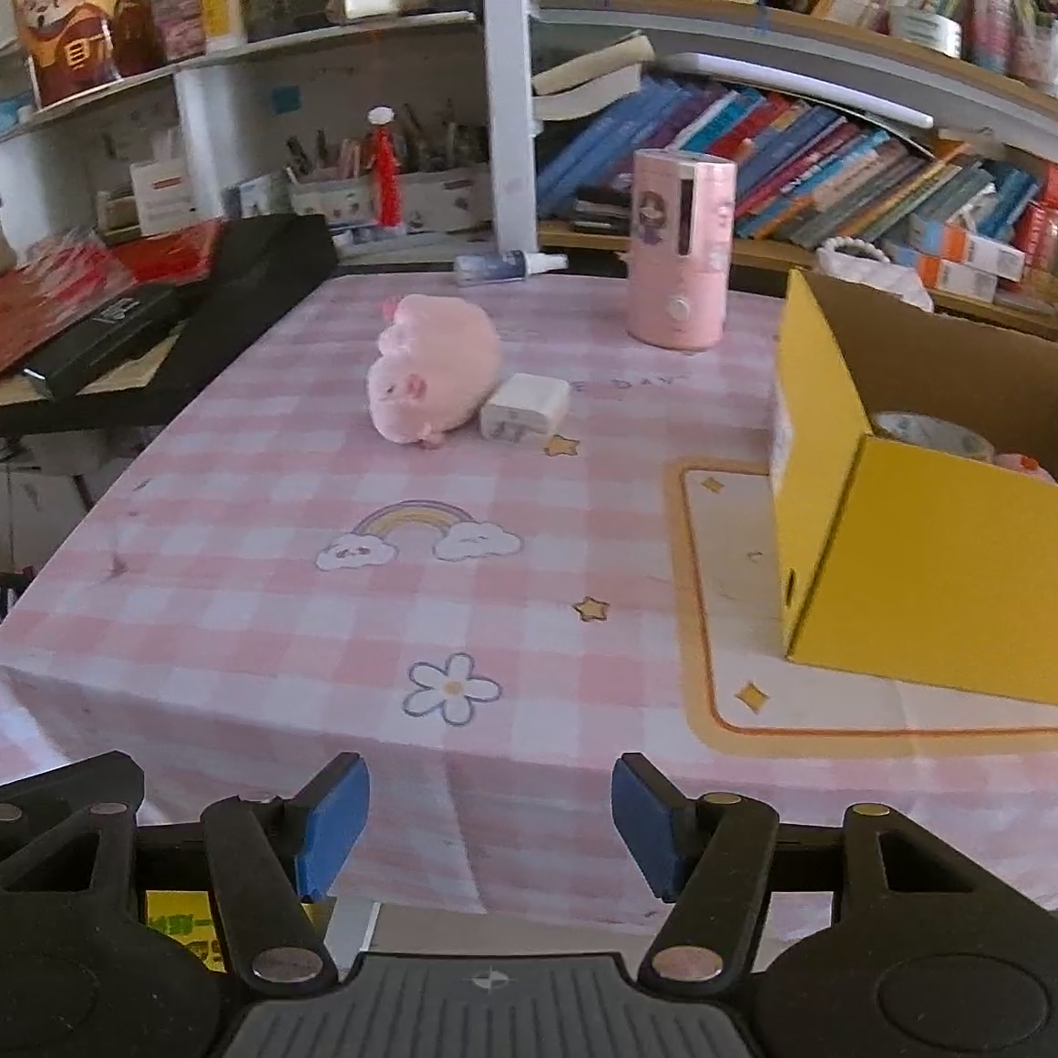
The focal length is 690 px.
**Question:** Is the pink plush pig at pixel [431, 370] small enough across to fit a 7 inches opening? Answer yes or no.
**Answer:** yes

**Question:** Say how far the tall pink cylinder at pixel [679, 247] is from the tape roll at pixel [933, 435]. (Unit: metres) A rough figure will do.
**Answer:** 0.24 metres

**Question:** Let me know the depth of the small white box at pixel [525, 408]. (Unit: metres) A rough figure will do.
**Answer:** 0.40 metres

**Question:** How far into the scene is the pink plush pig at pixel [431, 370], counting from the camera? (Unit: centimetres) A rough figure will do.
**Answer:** 39 centimetres

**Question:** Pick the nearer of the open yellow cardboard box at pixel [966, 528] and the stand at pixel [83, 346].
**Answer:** the open yellow cardboard box

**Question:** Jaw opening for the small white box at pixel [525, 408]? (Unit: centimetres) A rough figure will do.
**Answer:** 5 centimetres

